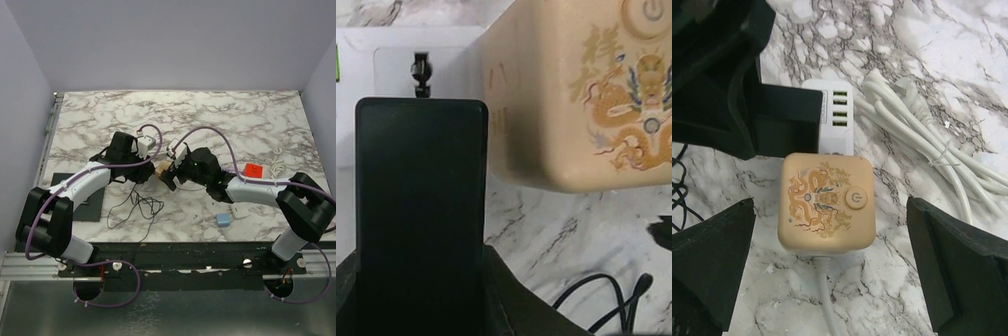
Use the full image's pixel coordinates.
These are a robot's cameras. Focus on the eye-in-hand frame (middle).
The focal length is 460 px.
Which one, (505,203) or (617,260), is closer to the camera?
(505,203)

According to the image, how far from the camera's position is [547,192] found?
0.719ft

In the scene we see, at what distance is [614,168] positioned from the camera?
0.121 metres

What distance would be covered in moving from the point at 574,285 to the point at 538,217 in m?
0.038

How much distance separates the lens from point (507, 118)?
0.143 m

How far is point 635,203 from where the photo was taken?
23.3cm

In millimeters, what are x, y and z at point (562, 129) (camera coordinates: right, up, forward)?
(14, 9, 117)

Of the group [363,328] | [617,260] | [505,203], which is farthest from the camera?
[617,260]

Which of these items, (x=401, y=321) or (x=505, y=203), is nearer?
(x=401, y=321)

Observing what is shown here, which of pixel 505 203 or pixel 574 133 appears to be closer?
pixel 574 133

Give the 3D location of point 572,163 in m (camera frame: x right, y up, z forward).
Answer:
(0.017, 0.001, 0.118)

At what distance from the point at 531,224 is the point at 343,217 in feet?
0.282

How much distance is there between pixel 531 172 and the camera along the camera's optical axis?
0.421 feet

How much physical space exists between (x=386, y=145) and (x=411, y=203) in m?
0.014

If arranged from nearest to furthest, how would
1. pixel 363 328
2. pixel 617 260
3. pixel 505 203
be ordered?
pixel 363 328 → pixel 505 203 → pixel 617 260

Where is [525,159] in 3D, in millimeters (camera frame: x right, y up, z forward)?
(6, 2, 130)

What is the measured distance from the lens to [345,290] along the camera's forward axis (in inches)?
3.86

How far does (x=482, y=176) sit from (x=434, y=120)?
0.017m

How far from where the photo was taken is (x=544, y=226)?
0.221 meters

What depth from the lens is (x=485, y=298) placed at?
10.2 centimetres

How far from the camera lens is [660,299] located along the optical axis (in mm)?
245

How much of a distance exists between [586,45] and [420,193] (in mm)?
54

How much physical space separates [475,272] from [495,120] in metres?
0.060
